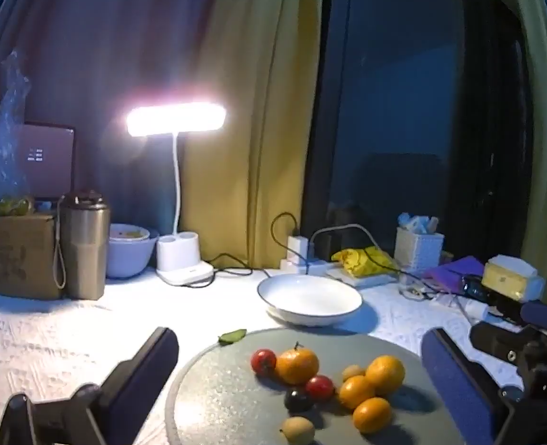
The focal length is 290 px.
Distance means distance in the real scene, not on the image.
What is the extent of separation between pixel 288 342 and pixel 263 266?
0.320 metres

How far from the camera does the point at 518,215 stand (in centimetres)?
82.5

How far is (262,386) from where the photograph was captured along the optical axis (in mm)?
268

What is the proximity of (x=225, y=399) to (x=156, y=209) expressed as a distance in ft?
1.381

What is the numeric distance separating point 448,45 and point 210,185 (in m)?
1.076

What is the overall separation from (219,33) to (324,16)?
34.7cm

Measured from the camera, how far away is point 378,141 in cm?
78.9

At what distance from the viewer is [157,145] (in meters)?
0.543

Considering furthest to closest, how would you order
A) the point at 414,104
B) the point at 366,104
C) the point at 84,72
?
1. the point at 414,104
2. the point at 366,104
3. the point at 84,72

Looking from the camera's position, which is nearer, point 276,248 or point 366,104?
point 276,248

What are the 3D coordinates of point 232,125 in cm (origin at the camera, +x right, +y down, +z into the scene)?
(-8.2, -19.2, 55.1)

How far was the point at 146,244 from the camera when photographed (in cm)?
50.1

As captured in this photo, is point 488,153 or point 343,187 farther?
point 488,153

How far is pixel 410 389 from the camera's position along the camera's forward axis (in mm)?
259

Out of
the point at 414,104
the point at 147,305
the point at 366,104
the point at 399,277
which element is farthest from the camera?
the point at 414,104

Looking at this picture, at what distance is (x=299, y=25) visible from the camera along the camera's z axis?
53.4 centimetres

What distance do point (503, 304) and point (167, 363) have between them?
24.80 inches

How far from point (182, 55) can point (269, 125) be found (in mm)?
251

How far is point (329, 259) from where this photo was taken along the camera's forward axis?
2.186 ft

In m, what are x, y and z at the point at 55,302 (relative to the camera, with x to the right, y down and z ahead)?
(-0.346, 0.113, 0.351)

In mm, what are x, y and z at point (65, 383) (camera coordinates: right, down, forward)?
(-219, 155, 208)

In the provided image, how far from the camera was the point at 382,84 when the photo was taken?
0.760 m

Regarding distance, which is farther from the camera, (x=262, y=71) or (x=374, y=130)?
(x=374, y=130)
